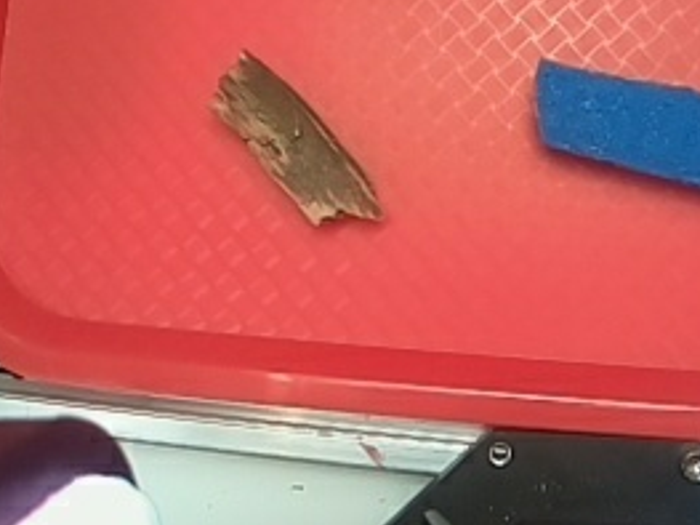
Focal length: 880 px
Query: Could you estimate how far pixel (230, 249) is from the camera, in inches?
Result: 11.9 in
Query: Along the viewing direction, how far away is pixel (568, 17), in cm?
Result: 28.3 cm
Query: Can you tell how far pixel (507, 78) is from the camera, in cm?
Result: 28.7 cm
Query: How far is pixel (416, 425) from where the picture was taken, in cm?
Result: 29.4 cm
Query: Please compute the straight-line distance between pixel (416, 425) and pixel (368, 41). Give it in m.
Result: 0.128 m
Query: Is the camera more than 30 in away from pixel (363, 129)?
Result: no
